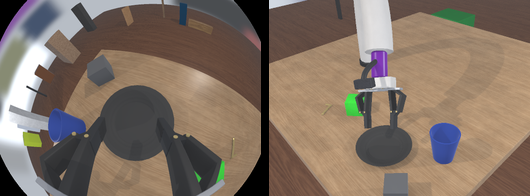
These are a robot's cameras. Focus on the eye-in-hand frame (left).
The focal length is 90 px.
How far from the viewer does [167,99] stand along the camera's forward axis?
0.18m

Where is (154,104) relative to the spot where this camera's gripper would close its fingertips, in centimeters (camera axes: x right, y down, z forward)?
(4.7, -2.4, 5.6)

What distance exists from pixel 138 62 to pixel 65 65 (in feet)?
8.72

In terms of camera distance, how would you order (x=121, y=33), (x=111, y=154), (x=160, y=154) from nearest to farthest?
1. (x=160, y=154)
2. (x=111, y=154)
3. (x=121, y=33)

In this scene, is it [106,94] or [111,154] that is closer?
[111,154]

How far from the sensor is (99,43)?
1.69 m

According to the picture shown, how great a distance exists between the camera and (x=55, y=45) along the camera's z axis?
1134 millimetres

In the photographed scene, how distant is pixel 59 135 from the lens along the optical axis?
15.7 centimetres

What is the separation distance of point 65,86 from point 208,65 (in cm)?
264.8

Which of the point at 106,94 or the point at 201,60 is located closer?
the point at 106,94

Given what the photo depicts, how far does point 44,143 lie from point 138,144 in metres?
2.68

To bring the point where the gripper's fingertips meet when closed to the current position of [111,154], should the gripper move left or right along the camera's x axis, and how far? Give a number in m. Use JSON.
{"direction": "left", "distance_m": 0.043}

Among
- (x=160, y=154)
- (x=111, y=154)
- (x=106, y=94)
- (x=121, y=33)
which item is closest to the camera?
(x=160, y=154)

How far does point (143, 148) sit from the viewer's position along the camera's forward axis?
0.488 ft

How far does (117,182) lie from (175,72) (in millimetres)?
300

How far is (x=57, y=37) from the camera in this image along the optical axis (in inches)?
42.46

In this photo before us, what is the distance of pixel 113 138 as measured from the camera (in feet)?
0.56

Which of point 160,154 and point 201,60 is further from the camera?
point 201,60

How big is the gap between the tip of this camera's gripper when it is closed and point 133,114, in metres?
0.07

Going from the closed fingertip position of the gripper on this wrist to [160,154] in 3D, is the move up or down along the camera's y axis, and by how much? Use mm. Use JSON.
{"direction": "down", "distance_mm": 75}

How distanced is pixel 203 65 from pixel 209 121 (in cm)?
125.2

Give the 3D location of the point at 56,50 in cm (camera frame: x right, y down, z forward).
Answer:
(-157.6, -102.6, 122.5)

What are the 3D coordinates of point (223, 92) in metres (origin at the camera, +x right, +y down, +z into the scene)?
(0.240, -0.014, 0.136)

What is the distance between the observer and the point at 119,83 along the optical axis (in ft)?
0.73

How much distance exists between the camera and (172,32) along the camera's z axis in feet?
4.08

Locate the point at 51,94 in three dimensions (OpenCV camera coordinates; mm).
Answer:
(-2056, -101, 1671)

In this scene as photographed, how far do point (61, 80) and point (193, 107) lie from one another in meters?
2.44
